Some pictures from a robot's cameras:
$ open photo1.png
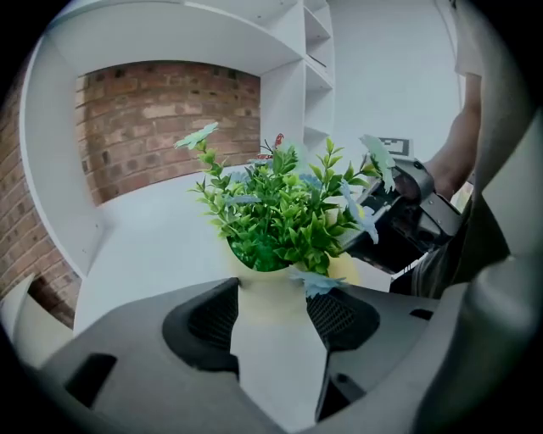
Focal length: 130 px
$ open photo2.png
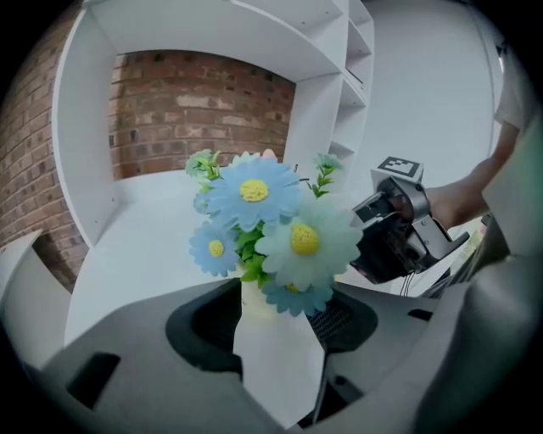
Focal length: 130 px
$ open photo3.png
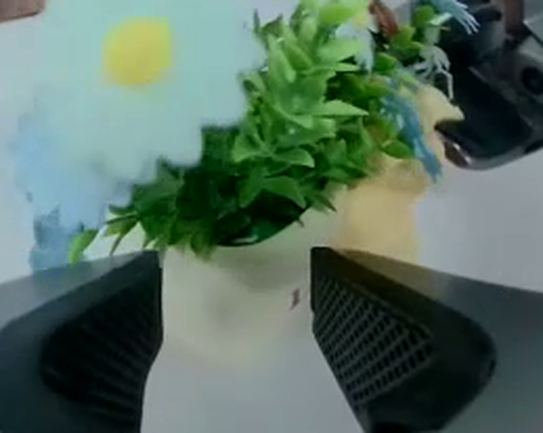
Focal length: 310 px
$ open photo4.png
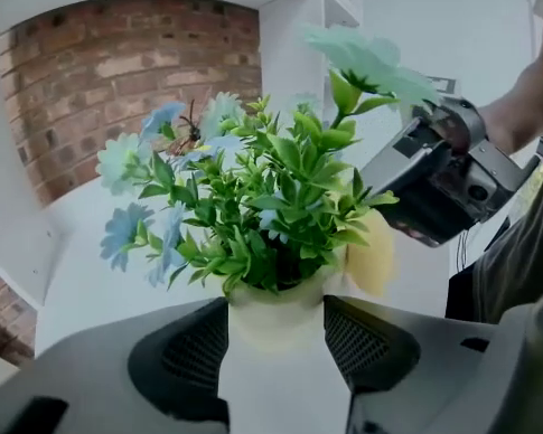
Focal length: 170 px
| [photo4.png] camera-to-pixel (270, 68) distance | 0.431 meters. |
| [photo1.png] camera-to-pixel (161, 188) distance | 0.349 meters. |
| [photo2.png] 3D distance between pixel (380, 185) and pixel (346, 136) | 0.623 meters. |
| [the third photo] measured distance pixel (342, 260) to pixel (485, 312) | 0.045 meters. |
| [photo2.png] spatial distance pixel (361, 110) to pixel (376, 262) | 0.731 meters. |
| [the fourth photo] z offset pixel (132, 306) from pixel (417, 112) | 0.045 meters. |
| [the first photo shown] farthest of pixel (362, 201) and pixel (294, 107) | Pixel (294, 107). |
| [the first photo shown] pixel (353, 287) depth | 0.062 meters. |
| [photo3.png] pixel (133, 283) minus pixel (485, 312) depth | 0.026 meters. |
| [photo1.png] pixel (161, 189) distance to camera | 0.352 meters. |
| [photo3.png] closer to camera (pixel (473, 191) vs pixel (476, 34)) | Pixel (476, 34). |
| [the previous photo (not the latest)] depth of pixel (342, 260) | 0.099 meters. |
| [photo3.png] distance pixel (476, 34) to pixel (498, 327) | 0.183 meters. |
